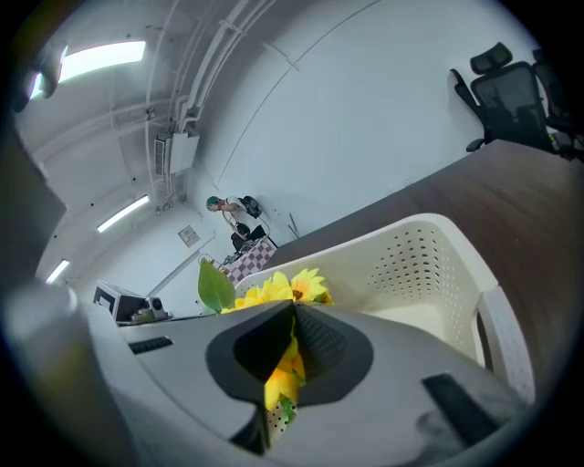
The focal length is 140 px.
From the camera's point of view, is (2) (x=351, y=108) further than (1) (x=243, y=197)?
No

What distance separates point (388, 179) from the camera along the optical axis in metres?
1.24

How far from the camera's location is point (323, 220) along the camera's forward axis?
1.94m

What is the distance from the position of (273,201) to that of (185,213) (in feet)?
10.59

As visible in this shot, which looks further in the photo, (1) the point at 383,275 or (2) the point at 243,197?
(2) the point at 243,197

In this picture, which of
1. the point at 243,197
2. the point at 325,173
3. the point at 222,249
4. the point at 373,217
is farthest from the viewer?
the point at 222,249

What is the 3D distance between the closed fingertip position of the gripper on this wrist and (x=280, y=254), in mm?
642

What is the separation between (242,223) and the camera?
1940 mm

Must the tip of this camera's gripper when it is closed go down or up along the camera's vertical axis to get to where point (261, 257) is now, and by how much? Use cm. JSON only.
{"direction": "down", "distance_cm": 26.2}

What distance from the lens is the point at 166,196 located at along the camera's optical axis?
273.8cm

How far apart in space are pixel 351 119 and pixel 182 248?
4538 millimetres

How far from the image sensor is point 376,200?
56.20 inches

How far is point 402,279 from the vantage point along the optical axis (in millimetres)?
132

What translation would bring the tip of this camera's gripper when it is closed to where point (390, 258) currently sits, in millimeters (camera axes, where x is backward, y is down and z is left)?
(-23, -23, -111)

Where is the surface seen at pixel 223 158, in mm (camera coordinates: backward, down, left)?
(-2087, -1270, 1228)

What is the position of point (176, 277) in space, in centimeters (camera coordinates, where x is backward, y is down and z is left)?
(-291.2, 124.3, 310.9)

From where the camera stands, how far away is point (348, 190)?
60.06 inches

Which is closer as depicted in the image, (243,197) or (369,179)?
(369,179)

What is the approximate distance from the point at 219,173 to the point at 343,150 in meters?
2.24

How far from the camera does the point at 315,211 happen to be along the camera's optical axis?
191.3 centimetres

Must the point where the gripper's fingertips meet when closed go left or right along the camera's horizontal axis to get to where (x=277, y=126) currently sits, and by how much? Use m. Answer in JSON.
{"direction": "left", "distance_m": 0.183}

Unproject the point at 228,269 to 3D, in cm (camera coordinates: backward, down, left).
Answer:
(-136.2, 41.1, 69.4)

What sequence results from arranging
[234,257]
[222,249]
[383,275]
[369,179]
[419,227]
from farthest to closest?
1. [222,249]
2. [234,257]
3. [369,179]
4. [383,275]
5. [419,227]

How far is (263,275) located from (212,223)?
416.0cm

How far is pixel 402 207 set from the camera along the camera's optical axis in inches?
12.79

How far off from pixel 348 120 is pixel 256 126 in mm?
1141

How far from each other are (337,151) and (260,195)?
54.16 inches
